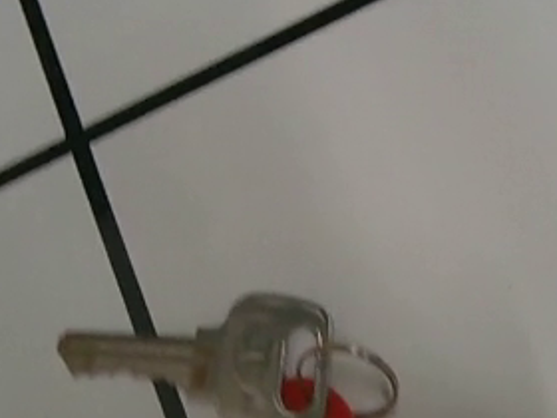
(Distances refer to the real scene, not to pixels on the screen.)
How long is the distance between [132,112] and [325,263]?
4.9 cm

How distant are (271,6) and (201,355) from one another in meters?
0.067

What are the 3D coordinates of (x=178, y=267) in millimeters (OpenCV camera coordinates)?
(-18, 11, 150)

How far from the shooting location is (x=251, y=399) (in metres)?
0.140

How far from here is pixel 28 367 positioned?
156mm

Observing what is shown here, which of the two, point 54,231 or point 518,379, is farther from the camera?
point 54,231

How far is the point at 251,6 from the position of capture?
6.01 inches

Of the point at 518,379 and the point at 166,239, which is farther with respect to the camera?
the point at 166,239

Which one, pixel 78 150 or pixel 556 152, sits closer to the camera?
pixel 556 152

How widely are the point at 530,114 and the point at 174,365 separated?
3.08 inches

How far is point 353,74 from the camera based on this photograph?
145 mm

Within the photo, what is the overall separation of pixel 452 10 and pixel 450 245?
43 mm

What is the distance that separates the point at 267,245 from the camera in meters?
0.145

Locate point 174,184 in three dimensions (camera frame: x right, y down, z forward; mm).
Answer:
(-19, -5, 152)

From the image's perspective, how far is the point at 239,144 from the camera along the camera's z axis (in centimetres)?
15.0

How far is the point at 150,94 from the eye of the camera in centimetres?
15.6

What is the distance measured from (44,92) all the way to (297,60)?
53 mm

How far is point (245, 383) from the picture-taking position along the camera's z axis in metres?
0.141

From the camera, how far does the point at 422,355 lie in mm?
135

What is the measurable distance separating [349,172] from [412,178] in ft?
0.038

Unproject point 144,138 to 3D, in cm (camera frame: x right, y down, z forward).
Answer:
(-2.6, -1.4, 15.5)
